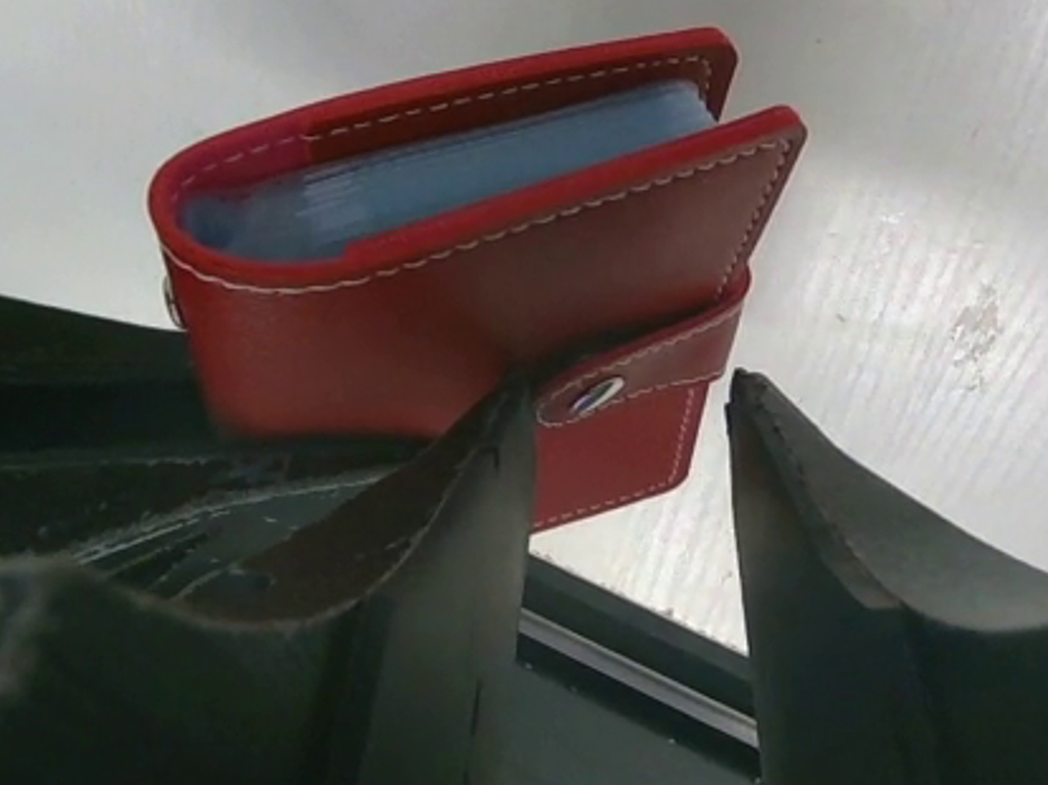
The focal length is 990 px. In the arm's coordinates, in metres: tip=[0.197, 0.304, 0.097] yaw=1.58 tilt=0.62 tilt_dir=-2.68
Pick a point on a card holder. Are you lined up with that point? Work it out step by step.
Card holder: at (380, 251)
Going straight down, the gripper lands at: (629, 378)
Offset right in the picture: about -0.016 m
Offset up in the picture: about 0.031 m
Picture right, in the arm's axes = (cos(yaw), sin(yaw)) = (cos(1.58), sin(1.58)) = (-0.009, 1.000)
Picture up, in the arm's axes = (-sin(yaw), cos(yaw)) = (-1.000, -0.009)
Move = offset right * picture right + offset up * picture up = -0.016 * (-0.009, 1.000) + 0.031 * (-1.000, -0.009) = (-0.031, -0.016) m
New position = tip + move = (0.197, 0.304) + (-0.031, -0.016) = (0.166, 0.288) m
Distance to move = sqrt((-0.031)^2 + (-0.016)^2) = 0.035 m
Lined up (within 0.02 m)? 0.035 >= 0.02, so no
